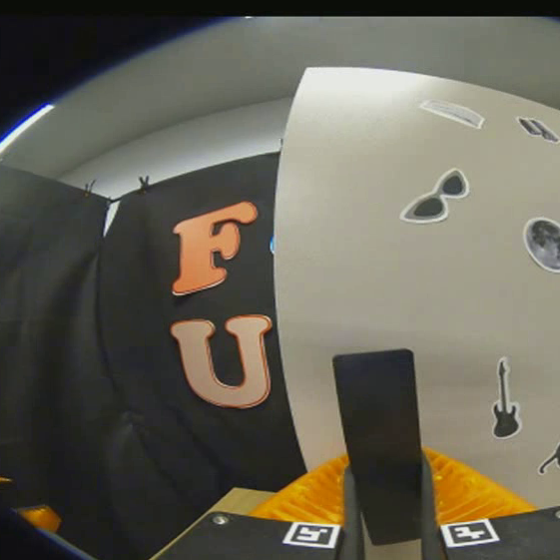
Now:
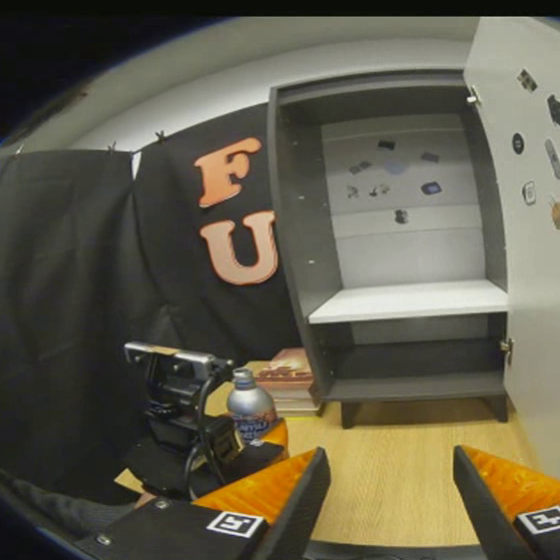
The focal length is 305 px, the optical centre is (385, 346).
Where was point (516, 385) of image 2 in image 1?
hidden
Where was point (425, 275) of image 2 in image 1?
hidden
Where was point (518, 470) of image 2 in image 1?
moved
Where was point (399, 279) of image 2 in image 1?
hidden
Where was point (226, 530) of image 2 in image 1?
on the gripper
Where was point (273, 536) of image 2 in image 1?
on the gripper
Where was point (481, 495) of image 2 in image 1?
on the gripper
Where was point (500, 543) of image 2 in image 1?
on the gripper
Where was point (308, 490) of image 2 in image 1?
on the gripper
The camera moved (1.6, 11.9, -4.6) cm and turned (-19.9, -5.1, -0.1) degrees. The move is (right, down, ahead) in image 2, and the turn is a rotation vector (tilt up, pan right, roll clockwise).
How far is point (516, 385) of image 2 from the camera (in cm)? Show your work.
Same point in image 1: hidden, so can't triangulate
Depth by eye ≈ 47.7 cm
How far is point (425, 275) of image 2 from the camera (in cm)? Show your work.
Same point in image 1: hidden, so can't triangulate
Depth by eye ≈ 77.0 cm
